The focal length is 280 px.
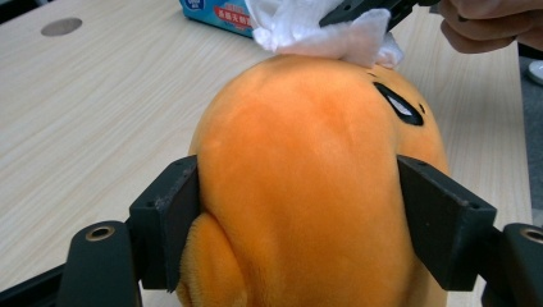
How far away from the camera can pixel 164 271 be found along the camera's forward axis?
66 mm

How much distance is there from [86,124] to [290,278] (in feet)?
0.801

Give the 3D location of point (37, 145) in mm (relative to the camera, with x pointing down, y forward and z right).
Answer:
(-7, 228, -193)

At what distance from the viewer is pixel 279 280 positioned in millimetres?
72

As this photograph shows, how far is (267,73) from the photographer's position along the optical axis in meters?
0.091

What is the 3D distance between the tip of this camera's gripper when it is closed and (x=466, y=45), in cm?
15.4

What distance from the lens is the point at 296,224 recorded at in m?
0.073

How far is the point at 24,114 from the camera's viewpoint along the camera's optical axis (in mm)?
253

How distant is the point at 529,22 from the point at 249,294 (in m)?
0.203

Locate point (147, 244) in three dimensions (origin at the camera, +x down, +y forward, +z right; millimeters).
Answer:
(22, 65, -29)

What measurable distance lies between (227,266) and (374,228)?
0.040 metres

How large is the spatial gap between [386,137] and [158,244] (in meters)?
0.069

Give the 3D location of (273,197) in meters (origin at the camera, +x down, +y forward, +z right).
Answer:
(0.012, 0.075, 0.001)

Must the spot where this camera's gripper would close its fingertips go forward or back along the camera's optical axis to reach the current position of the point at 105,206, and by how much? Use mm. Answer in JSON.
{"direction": "forward", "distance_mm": 76}

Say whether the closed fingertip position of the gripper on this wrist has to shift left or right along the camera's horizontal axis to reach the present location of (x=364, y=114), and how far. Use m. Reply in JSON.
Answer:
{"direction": "right", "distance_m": 0.017}

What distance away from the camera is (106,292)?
4.6 centimetres

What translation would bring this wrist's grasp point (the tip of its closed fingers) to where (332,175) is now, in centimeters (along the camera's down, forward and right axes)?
(-0.1, -3.8, 0.6)

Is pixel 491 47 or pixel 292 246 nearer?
pixel 292 246

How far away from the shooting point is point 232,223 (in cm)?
7.6

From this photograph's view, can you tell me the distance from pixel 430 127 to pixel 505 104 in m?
0.196

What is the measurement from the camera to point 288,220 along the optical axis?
0.073m

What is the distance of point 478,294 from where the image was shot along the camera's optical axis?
139 mm

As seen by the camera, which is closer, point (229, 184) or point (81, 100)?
point (229, 184)

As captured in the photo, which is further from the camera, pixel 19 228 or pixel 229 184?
pixel 19 228

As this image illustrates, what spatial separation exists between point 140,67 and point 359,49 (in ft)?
0.862

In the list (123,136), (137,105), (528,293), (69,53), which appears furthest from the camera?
(69,53)

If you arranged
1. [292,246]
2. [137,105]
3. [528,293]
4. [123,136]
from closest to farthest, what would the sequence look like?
[528,293] < [292,246] < [123,136] < [137,105]
